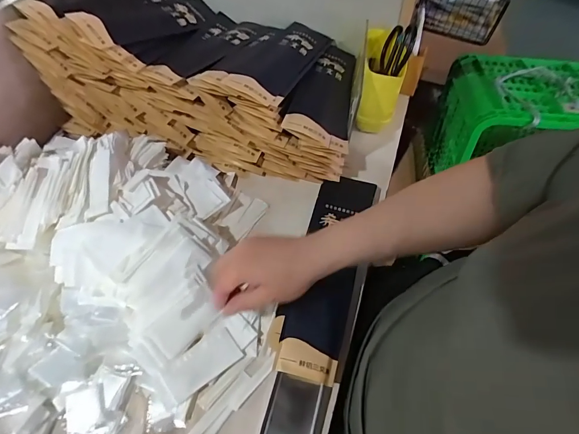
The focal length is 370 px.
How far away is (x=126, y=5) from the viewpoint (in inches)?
24.40

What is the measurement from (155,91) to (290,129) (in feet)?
0.723

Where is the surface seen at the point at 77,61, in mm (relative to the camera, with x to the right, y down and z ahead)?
(-319, -234, 556)

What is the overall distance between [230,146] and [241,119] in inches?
2.34

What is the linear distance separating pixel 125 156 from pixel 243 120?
186 millimetres

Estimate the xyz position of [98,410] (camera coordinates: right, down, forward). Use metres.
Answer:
(-0.207, 0.209, 0.396)

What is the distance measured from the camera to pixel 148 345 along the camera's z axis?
41.1 cm

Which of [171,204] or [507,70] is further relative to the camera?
[507,70]

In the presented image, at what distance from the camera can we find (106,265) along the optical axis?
44.6cm

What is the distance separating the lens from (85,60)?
553 millimetres

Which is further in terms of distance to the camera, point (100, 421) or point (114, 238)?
point (114, 238)

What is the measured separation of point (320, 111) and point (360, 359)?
0.379 meters

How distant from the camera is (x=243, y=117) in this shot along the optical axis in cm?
52.7

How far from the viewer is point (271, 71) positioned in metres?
0.617

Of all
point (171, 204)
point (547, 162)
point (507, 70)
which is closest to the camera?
point (547, 162)

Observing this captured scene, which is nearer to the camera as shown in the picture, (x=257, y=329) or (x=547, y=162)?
(x=547, y=162)

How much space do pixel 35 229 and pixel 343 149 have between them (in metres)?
0.421

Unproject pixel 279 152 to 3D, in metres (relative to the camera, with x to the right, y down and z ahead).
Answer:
(-0.015, -0.099, 0.558)

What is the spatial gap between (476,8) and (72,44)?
0.669 metres

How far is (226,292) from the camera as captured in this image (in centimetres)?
37.5

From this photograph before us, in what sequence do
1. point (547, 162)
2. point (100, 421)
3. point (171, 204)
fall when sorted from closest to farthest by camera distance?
1. point (547, 162)
2. point (100, 421)
3. point (171, 204)

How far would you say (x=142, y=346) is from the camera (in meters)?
0.408

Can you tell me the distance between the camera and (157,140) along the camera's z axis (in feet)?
1.914
